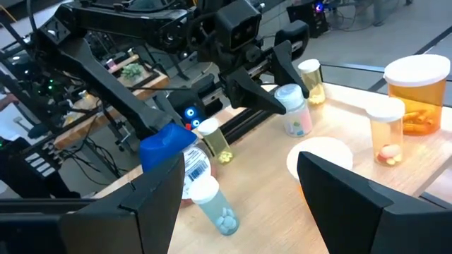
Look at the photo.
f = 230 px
If you edit the photo so the small bottle at 207,197 and the white cap at 385,111 trade places, would the white cap at 385,111 then be on the right or left of the small bottle at 207,197?
left

Excluding the object nearer the left edge of the view, which one remains, the white cap at 385,111 or the small bottle at 207,197?
the white cap

